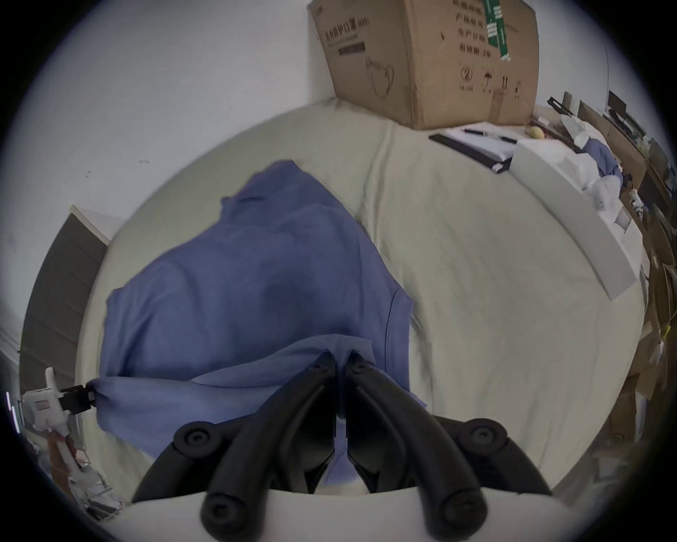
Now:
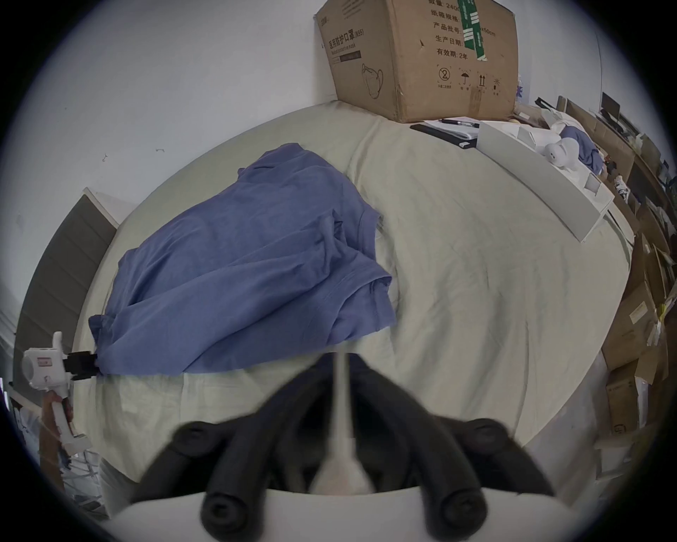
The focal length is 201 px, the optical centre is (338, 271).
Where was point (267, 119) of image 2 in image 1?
[258, 121]
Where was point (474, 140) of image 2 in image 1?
[507, 161]
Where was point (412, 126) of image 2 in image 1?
[431, 136]
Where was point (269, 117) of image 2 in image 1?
[260, 119]
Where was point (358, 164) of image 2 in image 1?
[375, 202]
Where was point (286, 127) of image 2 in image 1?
[278, 133]
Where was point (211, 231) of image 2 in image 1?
[194, 296]
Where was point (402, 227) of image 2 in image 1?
[440, 320]
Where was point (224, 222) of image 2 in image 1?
[208, 285]
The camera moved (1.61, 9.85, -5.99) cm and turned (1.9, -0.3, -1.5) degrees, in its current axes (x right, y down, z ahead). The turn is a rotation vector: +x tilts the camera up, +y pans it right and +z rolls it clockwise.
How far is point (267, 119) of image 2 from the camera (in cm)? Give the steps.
Same point in image 1: (258, 121)
Lens distortion: too large to triangulate
Depth ~ 74.4 cm
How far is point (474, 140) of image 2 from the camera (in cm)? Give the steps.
Same point in image 1: (507, 161)
Lens distortion: too large to triangulate
Depth ~ 29.5 cm
